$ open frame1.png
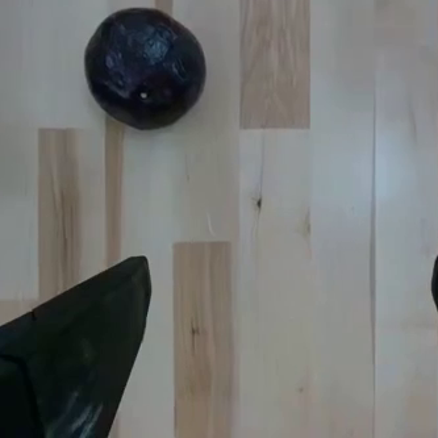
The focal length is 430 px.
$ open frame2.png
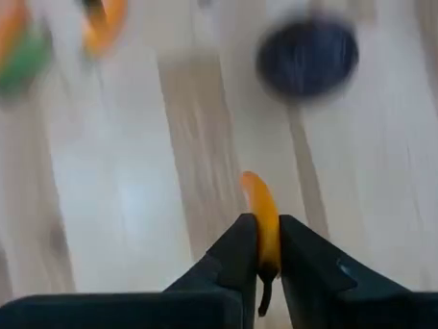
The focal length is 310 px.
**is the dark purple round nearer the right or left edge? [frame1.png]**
left

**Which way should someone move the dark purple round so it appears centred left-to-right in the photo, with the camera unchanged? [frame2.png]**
left

